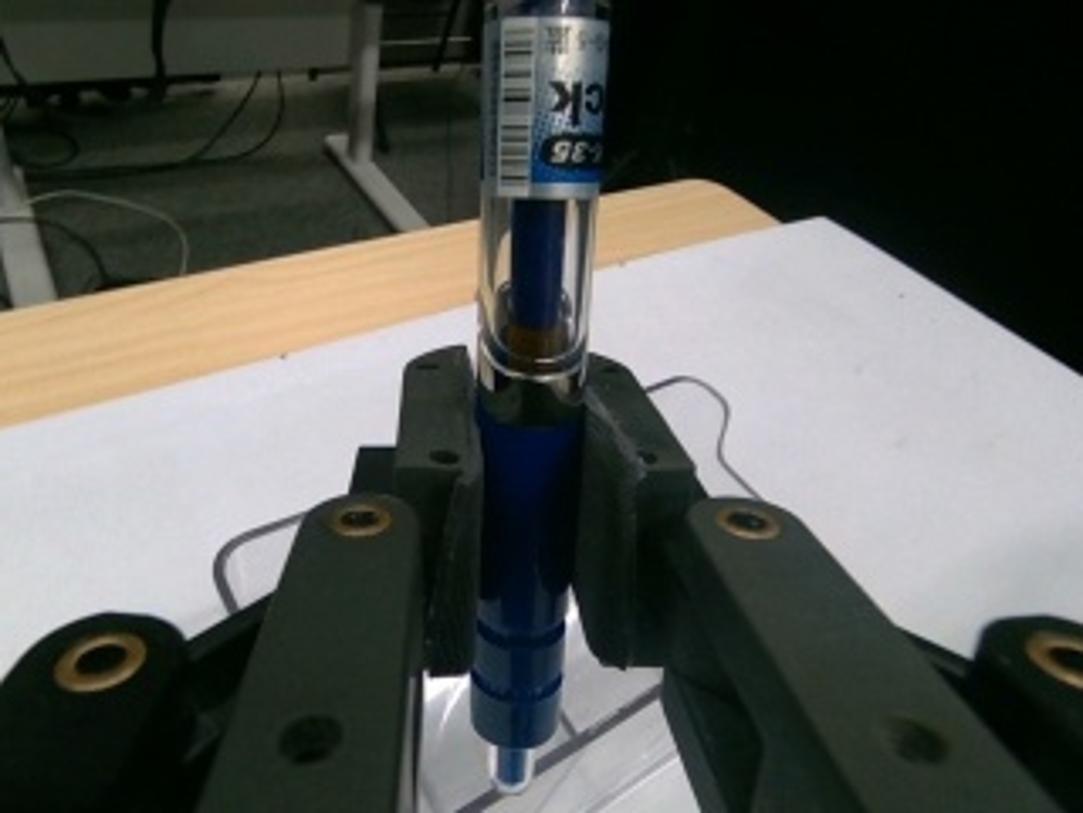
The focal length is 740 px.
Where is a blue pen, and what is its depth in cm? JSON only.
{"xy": [546, 38], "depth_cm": 8.3}
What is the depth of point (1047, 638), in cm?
6.1
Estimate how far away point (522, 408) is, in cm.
9.4
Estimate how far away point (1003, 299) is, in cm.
66.6
